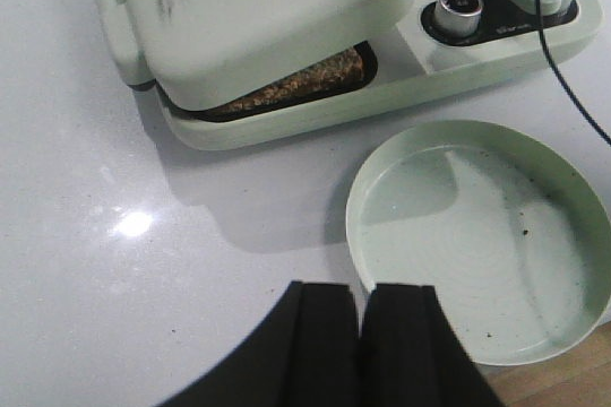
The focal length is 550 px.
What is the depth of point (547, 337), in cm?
34.8
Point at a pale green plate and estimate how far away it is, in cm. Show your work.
Location: (466, 208)
Edge pixels: (368, 159), (601, 313)
Size in the image = sqrt((601 - 368)^2 + (313 - 159)^2) = 279 px
True size: about 18.1 cm
Distance from the camera = focal length * true size / size in the image = 550 * 18.1 / 279 = 35.7 cm
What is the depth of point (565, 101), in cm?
46.5
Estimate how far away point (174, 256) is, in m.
0.358
